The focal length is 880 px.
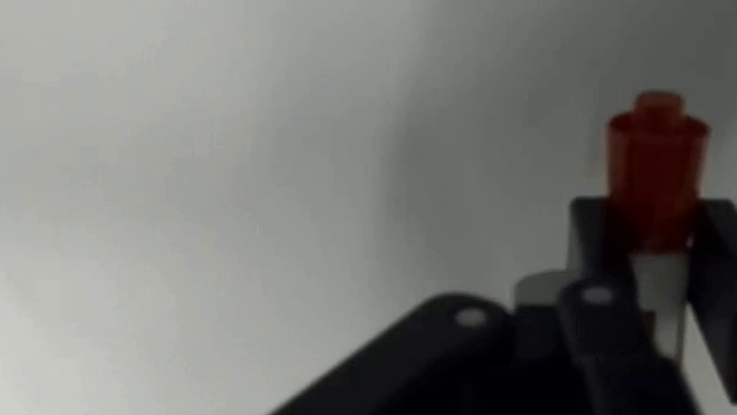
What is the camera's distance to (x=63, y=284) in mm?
184

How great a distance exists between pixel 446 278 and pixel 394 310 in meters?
0.013

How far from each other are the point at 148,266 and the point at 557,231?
86 mm

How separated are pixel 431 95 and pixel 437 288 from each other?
42 mm

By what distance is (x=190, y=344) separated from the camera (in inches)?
7.43

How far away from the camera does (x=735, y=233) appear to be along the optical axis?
14.2cm

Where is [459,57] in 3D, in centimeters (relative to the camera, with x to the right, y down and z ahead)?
(2.0, -3.2, 18.6)

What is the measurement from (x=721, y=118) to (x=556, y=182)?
4.2cm

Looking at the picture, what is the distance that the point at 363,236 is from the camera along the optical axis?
0.189 meters

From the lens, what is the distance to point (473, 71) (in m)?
0.186

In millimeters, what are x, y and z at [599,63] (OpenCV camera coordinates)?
(51, -32, 189)

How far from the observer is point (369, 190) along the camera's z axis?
18.8cm

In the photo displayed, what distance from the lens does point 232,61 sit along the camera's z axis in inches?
7.14

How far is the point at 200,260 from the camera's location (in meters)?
0.186

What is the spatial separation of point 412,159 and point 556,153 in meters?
0.032

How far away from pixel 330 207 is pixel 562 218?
2.02 inches

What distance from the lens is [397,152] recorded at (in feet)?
0.615

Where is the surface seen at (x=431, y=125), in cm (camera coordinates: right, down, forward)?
(1.3, -1.7, 18.7)
